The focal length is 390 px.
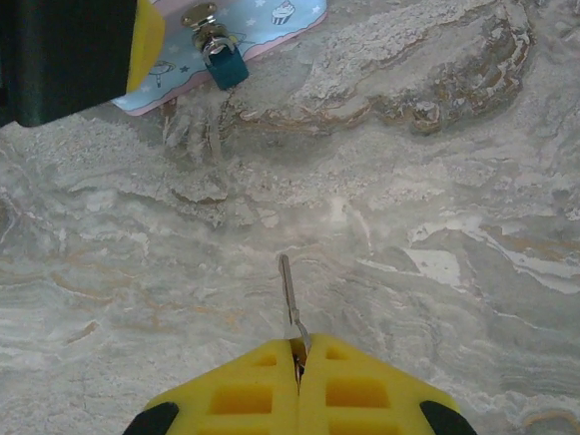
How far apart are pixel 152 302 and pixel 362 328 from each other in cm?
13.9

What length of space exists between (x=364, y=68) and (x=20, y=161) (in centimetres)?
26.8

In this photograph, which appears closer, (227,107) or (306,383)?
(306,383)

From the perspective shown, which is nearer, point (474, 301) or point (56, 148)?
point (474, 301)

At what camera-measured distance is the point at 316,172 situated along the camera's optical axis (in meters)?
0.262

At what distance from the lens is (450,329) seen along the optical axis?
9.12 inches

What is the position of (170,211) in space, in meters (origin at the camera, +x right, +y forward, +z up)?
(-0.083, 0.272, 0.005)

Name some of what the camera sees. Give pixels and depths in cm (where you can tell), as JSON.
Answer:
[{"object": "silvery shackle", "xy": [227, 65], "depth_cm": 26.0}, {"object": "thin silvery key", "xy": [288, 290]}, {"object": "gold hasp", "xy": [201, 17], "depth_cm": 22.4}]

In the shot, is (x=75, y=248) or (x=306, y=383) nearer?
(x=306, y=383)

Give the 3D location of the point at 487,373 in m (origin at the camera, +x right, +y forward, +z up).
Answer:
(0.115, 0.224, -0.091)

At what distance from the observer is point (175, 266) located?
264mm

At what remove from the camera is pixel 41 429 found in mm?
257

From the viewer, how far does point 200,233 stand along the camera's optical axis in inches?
10.47

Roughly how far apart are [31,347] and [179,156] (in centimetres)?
16.7

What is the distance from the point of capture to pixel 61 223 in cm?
28.3

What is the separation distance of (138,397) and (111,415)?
0.021 metres

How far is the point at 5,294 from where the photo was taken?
27.9 cm

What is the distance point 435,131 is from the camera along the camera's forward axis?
255mm
